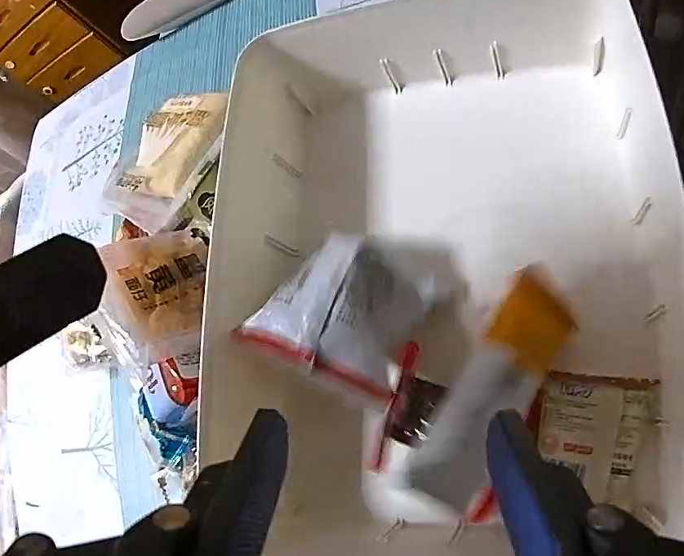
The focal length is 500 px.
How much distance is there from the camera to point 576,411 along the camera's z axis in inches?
9.59

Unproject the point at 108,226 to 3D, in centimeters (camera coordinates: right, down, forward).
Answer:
(-22.9, -5.1, 45.0)

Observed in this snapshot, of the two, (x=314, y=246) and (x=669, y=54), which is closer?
(x=314, y=246)

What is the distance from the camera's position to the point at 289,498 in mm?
301

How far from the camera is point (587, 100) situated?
29.5 centimetres

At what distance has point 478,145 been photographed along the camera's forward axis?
318mm

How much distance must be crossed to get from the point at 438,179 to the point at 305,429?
0.186 meters

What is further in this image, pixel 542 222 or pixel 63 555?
pixel 542 222

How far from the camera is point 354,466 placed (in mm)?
296

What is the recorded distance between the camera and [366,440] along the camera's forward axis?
0.977 feet

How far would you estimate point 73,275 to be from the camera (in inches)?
3.73

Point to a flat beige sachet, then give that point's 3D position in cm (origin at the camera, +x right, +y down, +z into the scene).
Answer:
[601,424], at (14.0, 7.9, 23.6)

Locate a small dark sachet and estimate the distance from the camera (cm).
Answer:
[418, 407], 27.1 cm

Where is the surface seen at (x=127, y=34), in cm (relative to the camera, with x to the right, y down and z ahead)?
(-25.1, -27.7, 48.7)

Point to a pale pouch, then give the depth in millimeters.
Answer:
(336, 301), 275 millimeters

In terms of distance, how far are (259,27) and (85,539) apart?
516mm

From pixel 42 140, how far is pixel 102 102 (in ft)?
0.418

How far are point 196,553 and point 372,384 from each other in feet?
0.688

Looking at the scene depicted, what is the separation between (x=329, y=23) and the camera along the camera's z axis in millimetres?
292

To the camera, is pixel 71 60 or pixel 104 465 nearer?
pixel 104 465
